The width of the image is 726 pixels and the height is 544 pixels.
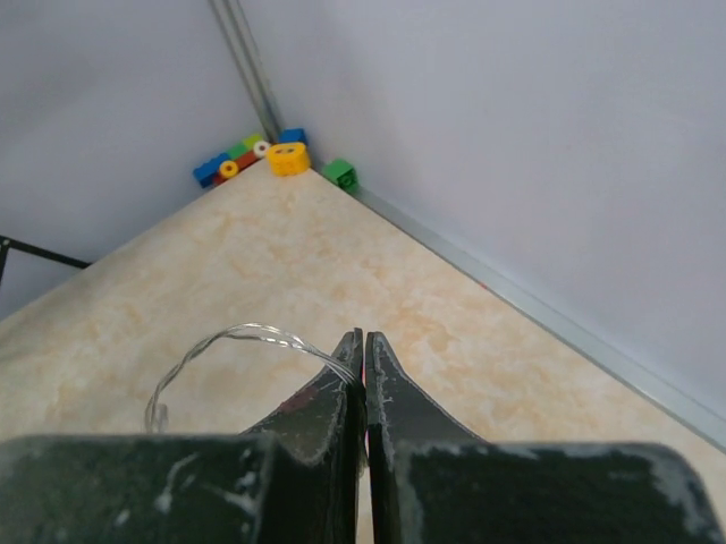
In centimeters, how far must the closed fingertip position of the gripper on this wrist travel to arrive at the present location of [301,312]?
43.4

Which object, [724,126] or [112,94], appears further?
[112,94]

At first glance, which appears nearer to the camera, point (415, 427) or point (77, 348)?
point (415, 427)

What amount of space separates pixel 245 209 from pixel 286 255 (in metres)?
0.14

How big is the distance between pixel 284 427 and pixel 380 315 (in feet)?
1.54

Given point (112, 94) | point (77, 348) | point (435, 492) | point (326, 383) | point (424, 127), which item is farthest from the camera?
point (112, 94)

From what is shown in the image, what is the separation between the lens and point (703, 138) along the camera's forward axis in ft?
0.95

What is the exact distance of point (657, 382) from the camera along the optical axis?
0.43 m

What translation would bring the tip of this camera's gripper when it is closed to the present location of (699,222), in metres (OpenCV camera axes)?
(0.230, -0.055, 0.177)

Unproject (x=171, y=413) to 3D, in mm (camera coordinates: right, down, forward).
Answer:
(-203, 150, 526)

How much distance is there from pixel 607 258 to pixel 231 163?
58.9cm

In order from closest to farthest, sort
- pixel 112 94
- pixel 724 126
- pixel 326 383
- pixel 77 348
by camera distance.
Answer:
pixel 326 383 → pixel 724 126 → pixel 77 348 → pixel 112 94

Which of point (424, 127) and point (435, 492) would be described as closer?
point (435, 492)

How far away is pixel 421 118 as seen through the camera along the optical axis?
20.42 inches

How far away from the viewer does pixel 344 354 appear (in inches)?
4.74

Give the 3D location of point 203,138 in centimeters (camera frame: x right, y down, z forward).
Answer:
(-25.6, -21.5, 79.8)

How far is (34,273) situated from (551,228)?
70.3 centimetres

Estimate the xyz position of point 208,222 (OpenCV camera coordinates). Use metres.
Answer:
(-0.228, -0.073, 0.731)

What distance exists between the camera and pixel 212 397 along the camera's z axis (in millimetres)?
526

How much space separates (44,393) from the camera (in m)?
0.58

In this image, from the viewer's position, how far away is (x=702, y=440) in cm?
38.8

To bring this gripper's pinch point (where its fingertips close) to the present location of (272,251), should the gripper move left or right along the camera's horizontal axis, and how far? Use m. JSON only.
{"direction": "left", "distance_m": 0.120}

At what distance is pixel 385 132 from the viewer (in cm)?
59.2

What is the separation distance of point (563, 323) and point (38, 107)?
0.69m

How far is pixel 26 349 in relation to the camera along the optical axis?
63.9cm

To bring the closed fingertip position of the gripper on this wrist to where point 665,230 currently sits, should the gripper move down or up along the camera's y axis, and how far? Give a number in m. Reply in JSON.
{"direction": "up", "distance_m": 0.052}

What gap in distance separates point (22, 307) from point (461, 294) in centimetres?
63.5
